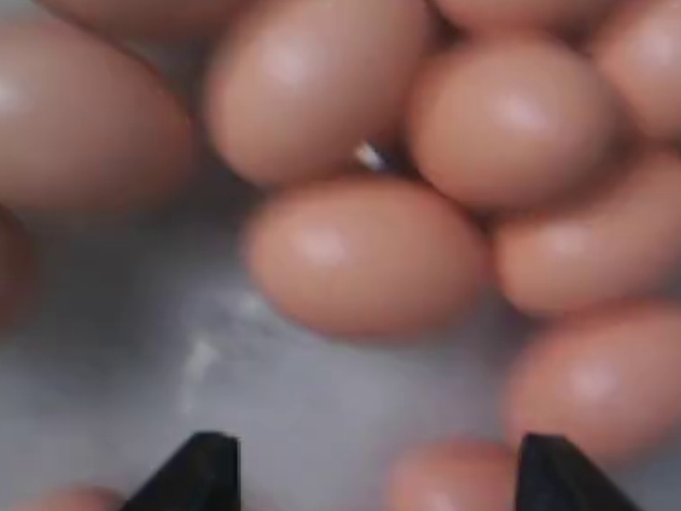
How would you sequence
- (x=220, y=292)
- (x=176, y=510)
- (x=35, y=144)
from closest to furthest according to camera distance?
(x=176, y=510) → (x=35, y=144) → (x=220, y=292)

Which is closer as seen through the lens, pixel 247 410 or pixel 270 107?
pixel 270 107

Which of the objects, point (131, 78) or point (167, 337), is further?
point (167, 337)

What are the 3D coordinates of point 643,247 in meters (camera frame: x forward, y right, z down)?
(0.196, 0.068, -0.002)

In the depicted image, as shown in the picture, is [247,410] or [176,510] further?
[247,410]

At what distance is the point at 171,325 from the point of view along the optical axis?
9.50 inches

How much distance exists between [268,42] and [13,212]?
0.209ft

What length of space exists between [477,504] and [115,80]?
12.4 centimetres

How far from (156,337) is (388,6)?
0.11 metres

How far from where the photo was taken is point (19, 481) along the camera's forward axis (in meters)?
0.24

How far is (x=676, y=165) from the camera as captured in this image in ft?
0.66

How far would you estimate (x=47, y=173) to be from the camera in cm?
17.9

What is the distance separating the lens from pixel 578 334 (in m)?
0.21

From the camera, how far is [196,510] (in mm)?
94

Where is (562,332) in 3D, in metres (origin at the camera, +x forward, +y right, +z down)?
(0.220, 0.055, 0.019)

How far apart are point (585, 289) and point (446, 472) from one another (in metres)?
0.06

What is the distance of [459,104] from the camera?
0.609ft

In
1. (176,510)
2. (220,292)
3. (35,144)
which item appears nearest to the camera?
(176,510)

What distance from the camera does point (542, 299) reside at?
0.671ft

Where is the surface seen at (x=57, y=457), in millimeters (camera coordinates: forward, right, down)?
(245, -76, 54)

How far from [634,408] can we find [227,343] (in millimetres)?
107

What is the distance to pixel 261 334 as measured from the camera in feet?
0.80

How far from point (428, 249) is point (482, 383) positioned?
7.3 cm
